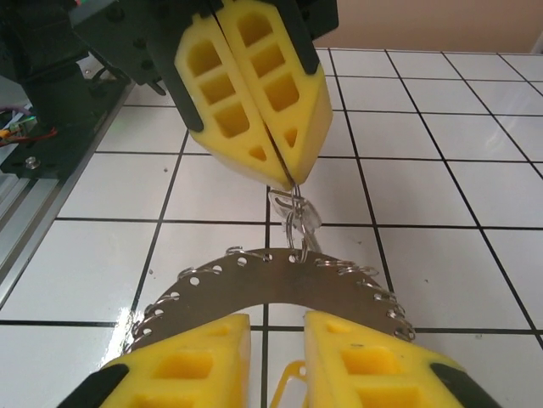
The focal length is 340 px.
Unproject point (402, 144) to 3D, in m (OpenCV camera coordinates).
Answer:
(0.157, -0.075, 0.400)

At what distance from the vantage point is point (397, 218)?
32.0 cm

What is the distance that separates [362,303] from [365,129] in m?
0.32

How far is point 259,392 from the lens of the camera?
0.705 ft

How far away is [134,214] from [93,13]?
22.1cm

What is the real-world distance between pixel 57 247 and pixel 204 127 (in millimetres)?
244

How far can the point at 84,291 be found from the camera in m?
0.26

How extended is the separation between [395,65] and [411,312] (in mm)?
439

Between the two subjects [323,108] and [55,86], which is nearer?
[323,108]

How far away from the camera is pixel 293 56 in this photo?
110 millimetres

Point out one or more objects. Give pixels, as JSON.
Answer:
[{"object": "silver key", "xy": [303, 218]}, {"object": "keyring", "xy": [280, 288]}]

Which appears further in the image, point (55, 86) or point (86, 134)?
point (86, 134)

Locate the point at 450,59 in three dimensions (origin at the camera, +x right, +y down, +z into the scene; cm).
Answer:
(30.5, -25.2, 56.7)

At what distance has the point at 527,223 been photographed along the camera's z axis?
1.045ft

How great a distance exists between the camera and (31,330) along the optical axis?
239 millimetres

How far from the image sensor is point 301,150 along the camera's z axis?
114 mm

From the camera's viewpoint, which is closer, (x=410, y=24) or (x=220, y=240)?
(x=220, y=240)

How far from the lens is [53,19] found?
313 mm
